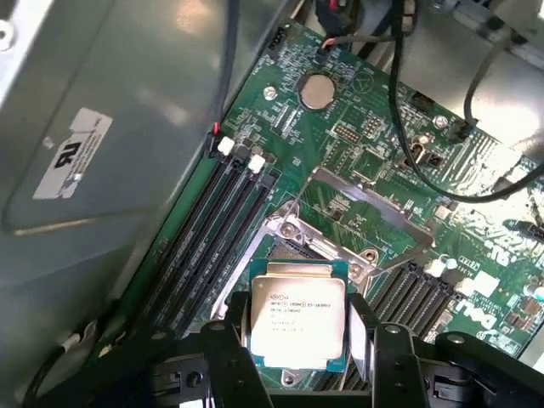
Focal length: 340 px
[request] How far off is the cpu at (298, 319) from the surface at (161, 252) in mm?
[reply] 113 millimeters.
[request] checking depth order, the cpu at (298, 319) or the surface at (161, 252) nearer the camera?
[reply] The cpu at (298, 319).
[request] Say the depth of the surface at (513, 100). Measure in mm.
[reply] 204 millimeters.
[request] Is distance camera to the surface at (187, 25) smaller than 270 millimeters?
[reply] Yes.
